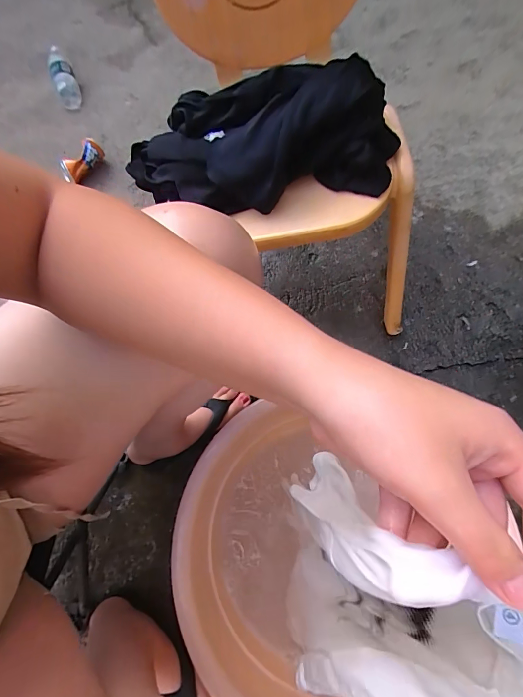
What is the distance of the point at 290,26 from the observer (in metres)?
0.45

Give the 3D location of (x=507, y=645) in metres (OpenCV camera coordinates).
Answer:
(0.133, 0.161, 0.195)

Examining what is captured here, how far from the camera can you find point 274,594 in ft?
1.75

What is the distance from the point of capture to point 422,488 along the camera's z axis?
0.14m

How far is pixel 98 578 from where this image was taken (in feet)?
1.90

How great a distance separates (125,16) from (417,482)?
54.22 inches

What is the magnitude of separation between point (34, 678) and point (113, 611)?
25.4 centimetres

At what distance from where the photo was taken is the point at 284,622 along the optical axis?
52.1 centimetres

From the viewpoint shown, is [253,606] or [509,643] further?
[253,606]

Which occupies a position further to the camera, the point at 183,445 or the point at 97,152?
the point at 97,152

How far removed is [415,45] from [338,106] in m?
0.69

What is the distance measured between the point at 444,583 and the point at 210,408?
0.50 m

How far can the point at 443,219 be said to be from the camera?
0.72 metres

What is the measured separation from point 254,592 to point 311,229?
0.53 meters

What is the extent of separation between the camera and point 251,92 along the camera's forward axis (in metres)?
0.42

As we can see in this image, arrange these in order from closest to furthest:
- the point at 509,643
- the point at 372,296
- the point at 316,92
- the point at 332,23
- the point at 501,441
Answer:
the point at 501,441 < the point at 509,643 < the point at 316,92 < the point at 332,23 < the point at 372,296

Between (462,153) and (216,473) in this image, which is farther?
(462,153)

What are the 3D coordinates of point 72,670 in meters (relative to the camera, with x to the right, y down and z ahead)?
(-0.162, 0.277, 0.310)

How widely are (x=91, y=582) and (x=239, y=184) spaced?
2.092ft

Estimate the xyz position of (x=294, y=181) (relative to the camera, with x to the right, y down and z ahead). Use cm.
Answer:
(4.1, -20.5, 44.2)

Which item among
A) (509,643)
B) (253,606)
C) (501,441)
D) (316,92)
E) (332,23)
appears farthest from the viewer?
(253,606)

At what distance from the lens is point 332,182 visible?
439 mm

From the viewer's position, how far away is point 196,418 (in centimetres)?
60.3
